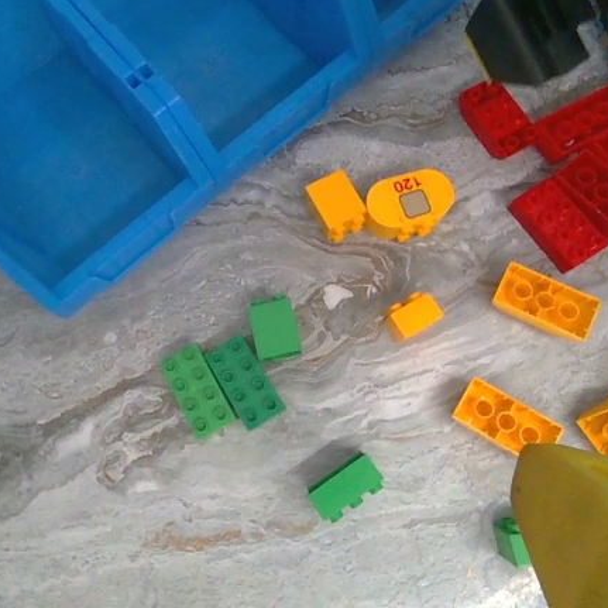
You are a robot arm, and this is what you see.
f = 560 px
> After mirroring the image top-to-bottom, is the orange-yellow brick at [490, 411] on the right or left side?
Right.
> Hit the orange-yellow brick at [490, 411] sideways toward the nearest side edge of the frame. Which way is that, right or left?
Right.
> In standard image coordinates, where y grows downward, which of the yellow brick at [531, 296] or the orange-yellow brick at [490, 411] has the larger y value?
The orange-yellow brick.
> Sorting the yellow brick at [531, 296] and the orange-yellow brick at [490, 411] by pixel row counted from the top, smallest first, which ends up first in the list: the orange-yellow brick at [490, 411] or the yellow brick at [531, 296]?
The yellow brick.
